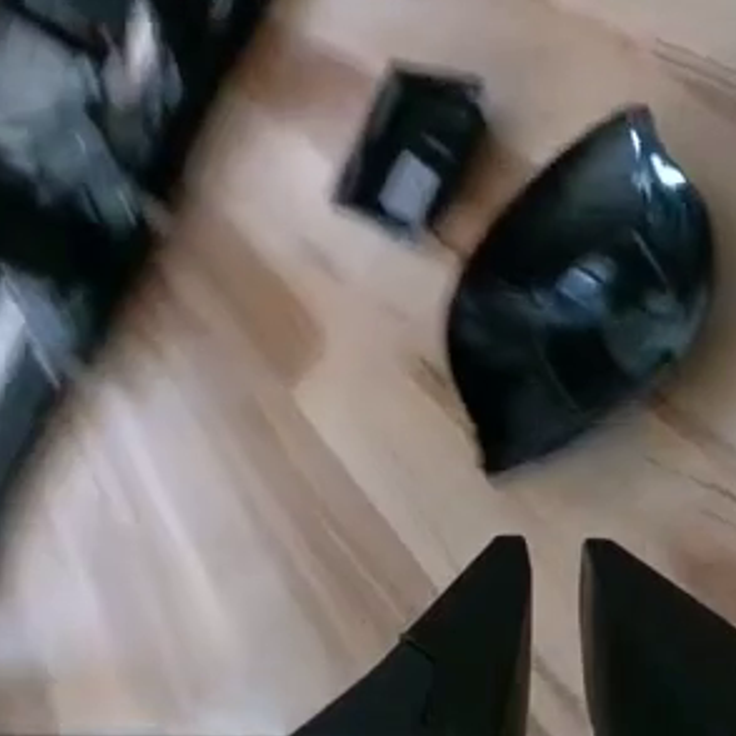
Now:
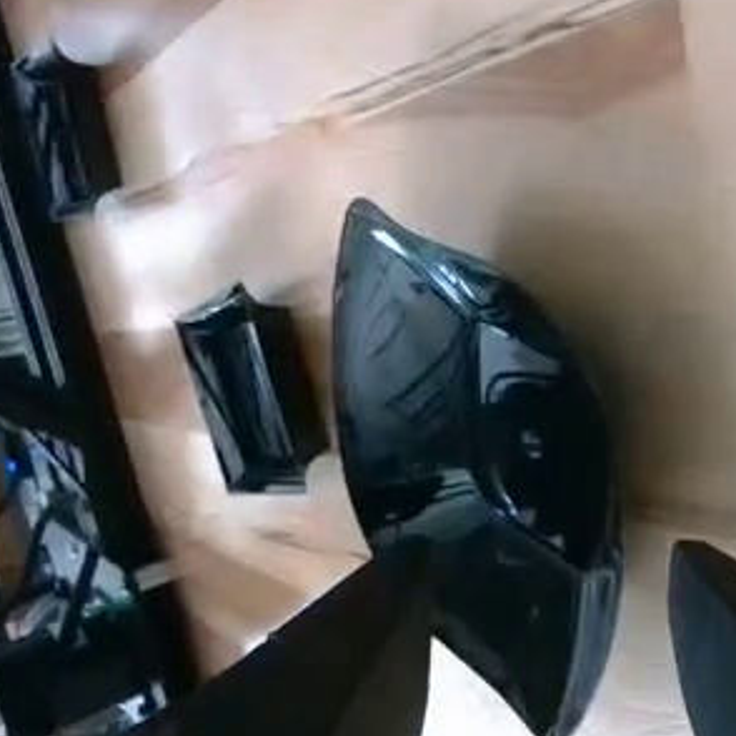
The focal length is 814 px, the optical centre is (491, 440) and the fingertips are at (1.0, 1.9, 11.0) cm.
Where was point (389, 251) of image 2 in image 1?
[633, 148]
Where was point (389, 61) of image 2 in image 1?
[706, 48]
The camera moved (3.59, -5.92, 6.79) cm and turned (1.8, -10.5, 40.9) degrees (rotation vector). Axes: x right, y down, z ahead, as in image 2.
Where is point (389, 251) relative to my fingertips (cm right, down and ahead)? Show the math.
In image 1: (633, 148)
Lens distortion: small
Corrected for the turn = (633, 148) rotated by (-1.8, 10.5, -40.9) degrees = (552, 95)
Shift in x = 552 - 389 = 163 px
Pixels from centre = 552 - 491 = 61 px
Depth = (focal length * move right - pixels from centre * move ahead) / shift = (814 * 3.59 - 61 * 6.79) / 163 = (2922.26 - 414.19) / 163 = 2508.07 / 163 = 15.4 cm
Right of the camera = (x - centre x) * depth / focal length = (389 - 491) * 15.4 / 814 = -1.9 cm
Down from the camera = (y - centre y) * depth / focal length = (251 - 440) * 15.4 / 814 = -3.6 cm
Offset = (right, down, depth) - fingertips = (-1.9, -3.6, 15.4) - (1.0, 1.9, 11.0) = (-2.9, -5.5, 4.4) cm
Would the fingertips close on that exact spot? no
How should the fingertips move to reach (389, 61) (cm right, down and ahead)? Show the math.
In image 1: (706, 48)
Lens distortion: small
Corrected for the turn = (706, 48) rotated by (-1.8, 10.5, -40.9) degrees = (542, -31)
Shift in x = 542 - 389 = 153 px
Pixels from centre = 542 - 491 = 51 px
Depth = (focal length * move right - pixels from centre * move ahead) / shift = (814 * 3.59 - 51 * 6.79) / 153 = (2922.26 - 346.29) / 153 = 2575.97 / 153 = 16.8 cm
Right of the camera = (x - centre x) * depth / focal length = (389 - 491) * 16.8 / 814 = -2.1 cm
Down from the camera = (y - centre y) * depth / focal length = (61 - 440) * 16.8 / 814 = -7.8 cm
Offset = (right, down, depth) - fingertips = (-2.1, -7.8, 16.8) - (1.0, 1.9, 11.0) = (-3.1, -9.7, 5.8) cm
Would the fingertips close on that exact spot? no
